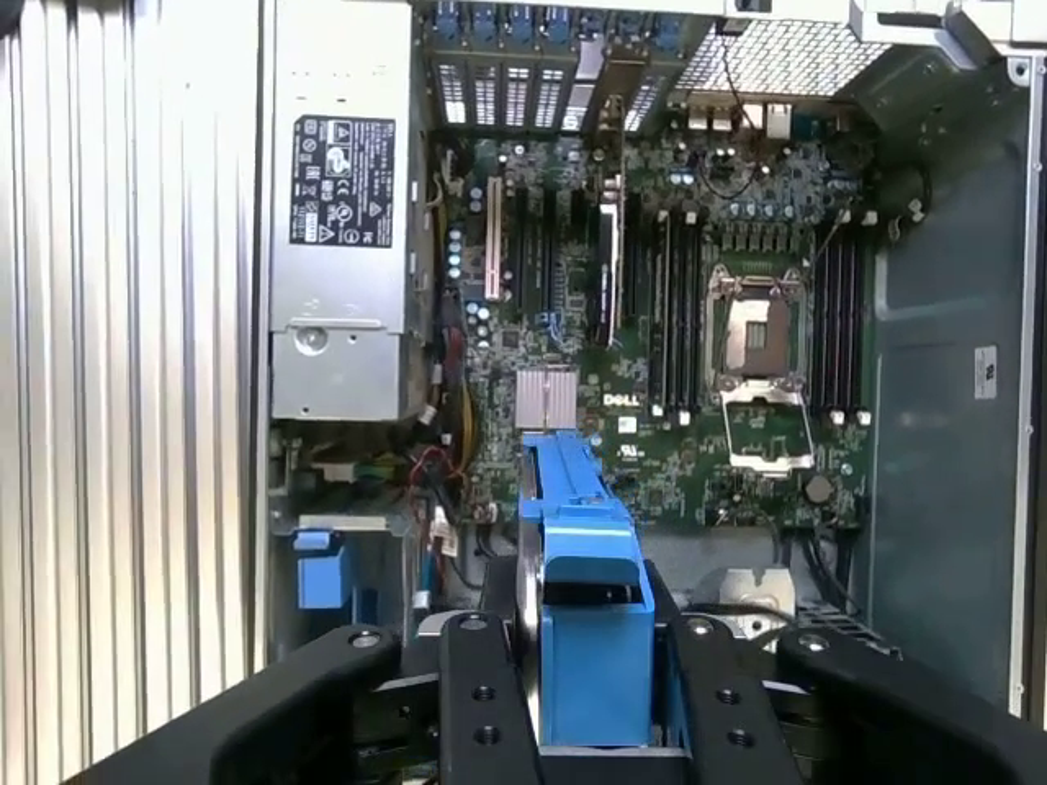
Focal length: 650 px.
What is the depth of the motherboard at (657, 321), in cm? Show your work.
Actual size: about 28.5 cm
Edge pixels: (657, 139), (657, 525)
Apparent size = 525 - 139 = 386 px
Distance = focal length * actual size / apparent size = 650 * 28.5 / 386 = 48.0 cm
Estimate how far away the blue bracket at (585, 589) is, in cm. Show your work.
Actual size: about 2.0 cm
Edge pixels: (543, 594), (649, 583)
Apparent size = sqrt((649 - 543)^2 + (594 - 583)^2) = 107 px
Distance = focal length * actual size / apparent size = 650 * 2.0 / 107 = 12.1 cm
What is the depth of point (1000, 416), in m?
0.362
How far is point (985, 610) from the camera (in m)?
0.368
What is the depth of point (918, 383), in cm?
43.9
